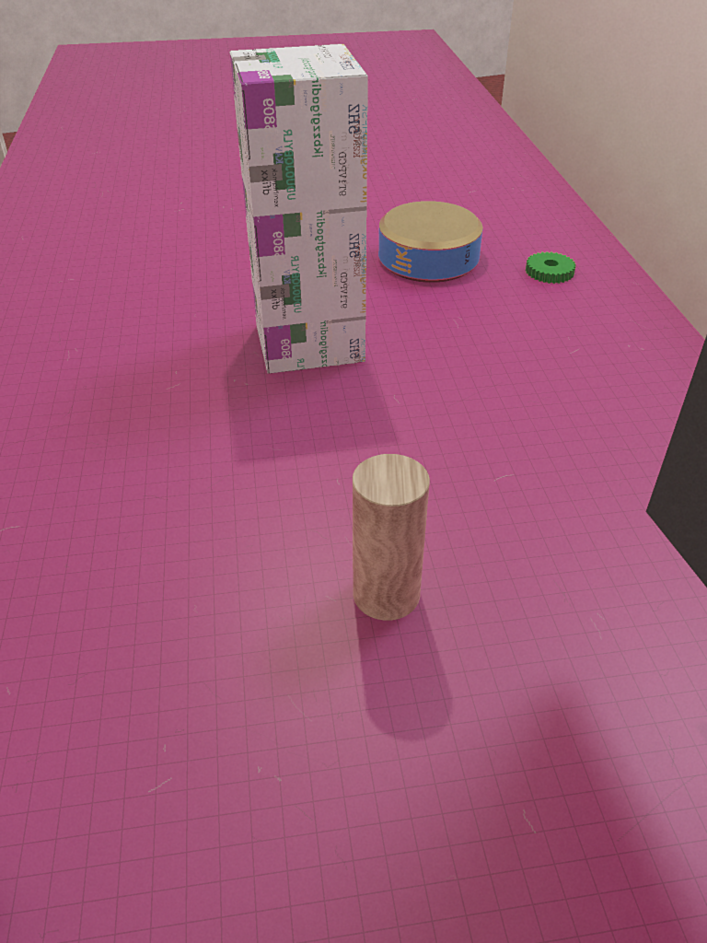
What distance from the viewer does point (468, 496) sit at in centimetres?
45.8

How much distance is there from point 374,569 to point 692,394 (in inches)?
6.16

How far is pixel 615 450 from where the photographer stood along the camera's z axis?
19.21 inches

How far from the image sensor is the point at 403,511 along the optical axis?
34.2 centimetres

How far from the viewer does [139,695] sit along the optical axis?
1.187 ft

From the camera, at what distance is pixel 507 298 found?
0.625m

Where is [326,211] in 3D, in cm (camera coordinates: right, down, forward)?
(-1.6, -15.7, 48.0)

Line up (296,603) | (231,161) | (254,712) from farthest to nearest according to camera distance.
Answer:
(231,161) → (296,603) → (254,712)

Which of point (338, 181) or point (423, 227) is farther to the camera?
point (423, 227)

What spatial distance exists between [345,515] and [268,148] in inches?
8.34

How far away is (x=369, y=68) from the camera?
3.558 ft

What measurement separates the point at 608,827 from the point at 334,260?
0.352 meters

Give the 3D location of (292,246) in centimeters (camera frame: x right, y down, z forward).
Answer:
(-3.8, -13.9, 49.0)

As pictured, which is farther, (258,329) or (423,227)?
(423,227)

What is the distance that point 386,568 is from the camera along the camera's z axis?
1.202 ft

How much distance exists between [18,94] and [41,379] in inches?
139.05

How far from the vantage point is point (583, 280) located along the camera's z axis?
646 millimetres
